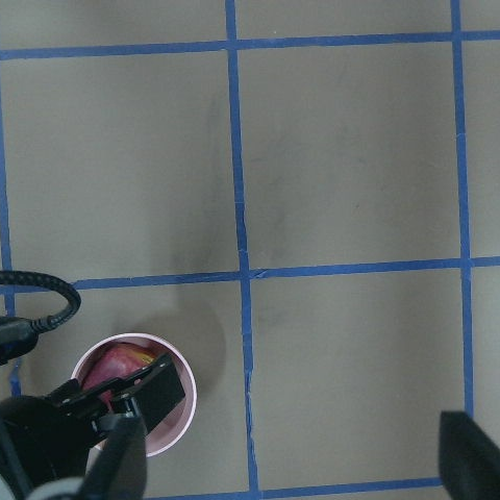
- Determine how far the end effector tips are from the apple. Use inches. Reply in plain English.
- Close to 13 in.
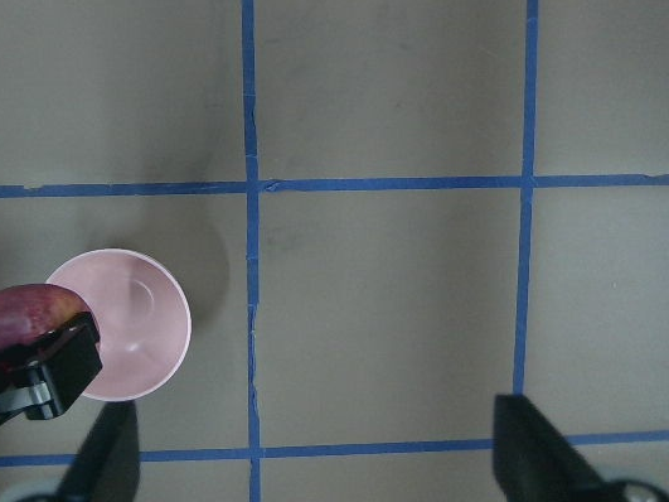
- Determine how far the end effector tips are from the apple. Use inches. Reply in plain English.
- Close to 8 in.
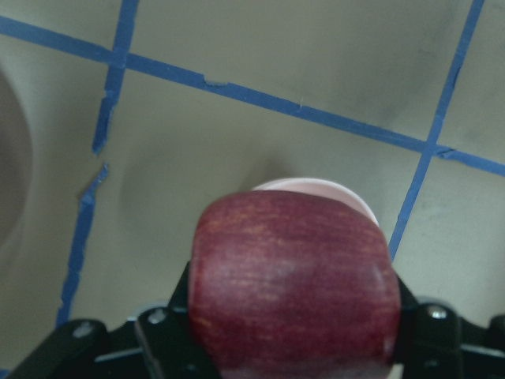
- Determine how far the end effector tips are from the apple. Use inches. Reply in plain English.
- Close to 2 in.
